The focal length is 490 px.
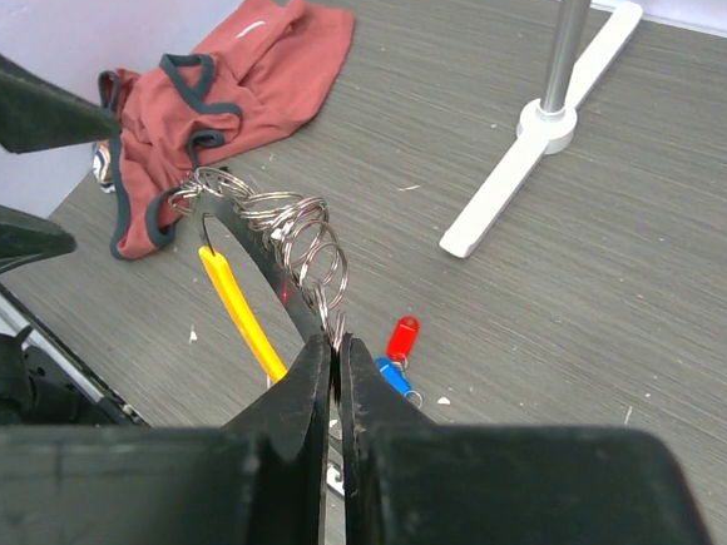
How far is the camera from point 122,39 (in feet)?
2.279

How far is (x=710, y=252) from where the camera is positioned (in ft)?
1.513

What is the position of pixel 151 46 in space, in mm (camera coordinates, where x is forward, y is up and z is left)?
(732, 339, 319)

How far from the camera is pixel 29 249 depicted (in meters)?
0.208

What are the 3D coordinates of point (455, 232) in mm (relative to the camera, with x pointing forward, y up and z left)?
(495, 39, -91)

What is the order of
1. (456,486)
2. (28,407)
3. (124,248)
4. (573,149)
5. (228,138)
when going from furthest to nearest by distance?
(228,138), (124,248), (573,149), (28,407), (456,486)

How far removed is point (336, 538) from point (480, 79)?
527mm

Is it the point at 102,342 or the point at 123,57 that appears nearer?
the point at 102,342

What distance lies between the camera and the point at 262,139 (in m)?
0.628

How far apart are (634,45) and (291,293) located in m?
0.609

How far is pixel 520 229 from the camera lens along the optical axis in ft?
1.671

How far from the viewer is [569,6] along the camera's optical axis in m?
0.408

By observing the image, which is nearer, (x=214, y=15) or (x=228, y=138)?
(x=228, y=138)

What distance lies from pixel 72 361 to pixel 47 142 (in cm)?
38.6

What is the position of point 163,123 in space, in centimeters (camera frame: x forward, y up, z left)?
(61.2, 18.7, 25.1)

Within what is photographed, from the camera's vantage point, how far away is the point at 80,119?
24.6cm

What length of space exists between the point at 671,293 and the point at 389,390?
446 millimetres

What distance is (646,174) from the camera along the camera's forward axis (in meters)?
0.508

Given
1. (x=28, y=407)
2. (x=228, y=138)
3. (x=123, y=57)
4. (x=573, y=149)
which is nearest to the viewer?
(x=28, y=407)

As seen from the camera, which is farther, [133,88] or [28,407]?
[133,88]

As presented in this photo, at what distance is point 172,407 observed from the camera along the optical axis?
50.1 centimetres

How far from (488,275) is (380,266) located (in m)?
0.110

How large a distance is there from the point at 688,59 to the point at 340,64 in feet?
1.324
